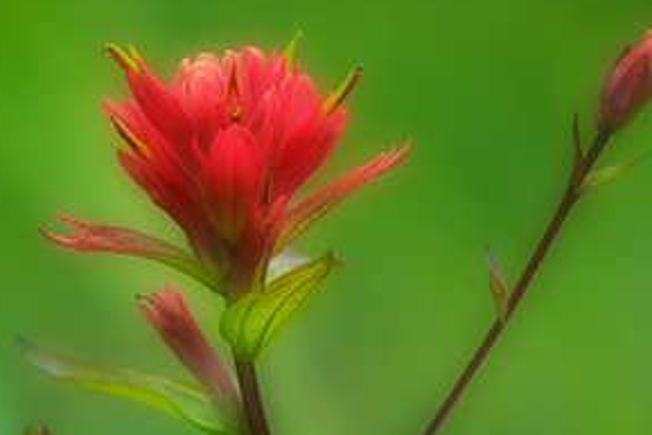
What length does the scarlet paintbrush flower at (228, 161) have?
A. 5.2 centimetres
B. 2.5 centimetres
A
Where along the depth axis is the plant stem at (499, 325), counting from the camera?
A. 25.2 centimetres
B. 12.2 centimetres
A
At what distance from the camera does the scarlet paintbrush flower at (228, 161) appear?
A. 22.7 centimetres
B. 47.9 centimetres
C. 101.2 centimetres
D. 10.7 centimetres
A
